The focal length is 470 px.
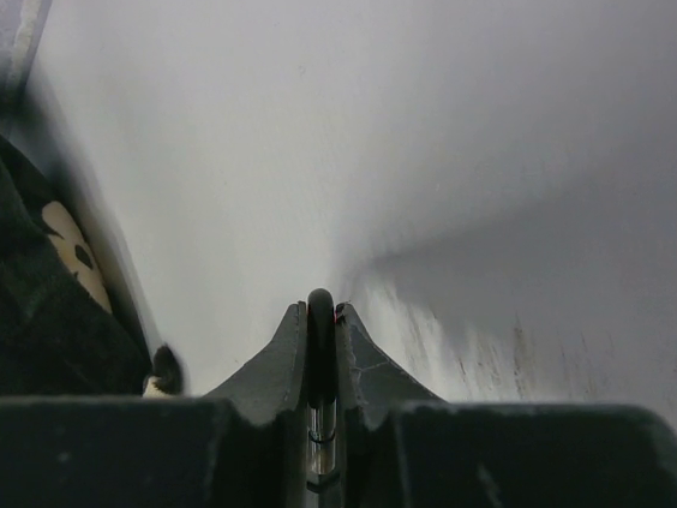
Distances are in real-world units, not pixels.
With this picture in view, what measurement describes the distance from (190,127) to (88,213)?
0.206 m

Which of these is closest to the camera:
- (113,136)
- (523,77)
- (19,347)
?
(523,77)

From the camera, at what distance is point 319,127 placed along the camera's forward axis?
0.504 ft

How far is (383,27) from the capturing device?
0.125 m

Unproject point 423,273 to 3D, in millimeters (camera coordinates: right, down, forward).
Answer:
(25, 6, 140)

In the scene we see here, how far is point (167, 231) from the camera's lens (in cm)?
26.8

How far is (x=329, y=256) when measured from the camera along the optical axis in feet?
0.554

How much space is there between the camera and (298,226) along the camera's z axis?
0.177 metres

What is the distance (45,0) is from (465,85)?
12.35 inches

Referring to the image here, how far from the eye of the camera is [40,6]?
30.6 centimetres

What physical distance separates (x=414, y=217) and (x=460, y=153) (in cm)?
2.4

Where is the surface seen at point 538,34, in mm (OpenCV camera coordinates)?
(42, -46, 98)

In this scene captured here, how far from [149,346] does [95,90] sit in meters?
0.185

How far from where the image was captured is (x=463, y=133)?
117mm

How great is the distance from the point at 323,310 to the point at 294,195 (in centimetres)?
5.6

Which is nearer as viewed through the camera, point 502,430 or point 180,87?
point 502,430

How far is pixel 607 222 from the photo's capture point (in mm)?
99

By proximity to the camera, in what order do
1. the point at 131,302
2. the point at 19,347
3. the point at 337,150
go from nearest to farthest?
the point at 337,150, the point at 19,347, the point at 131,302

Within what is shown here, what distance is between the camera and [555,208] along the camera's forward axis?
106mm

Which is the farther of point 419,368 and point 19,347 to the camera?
point 19,347

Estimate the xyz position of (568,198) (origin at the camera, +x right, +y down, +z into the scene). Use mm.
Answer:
(51, -12, 104)

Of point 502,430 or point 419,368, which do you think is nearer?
point 502,430
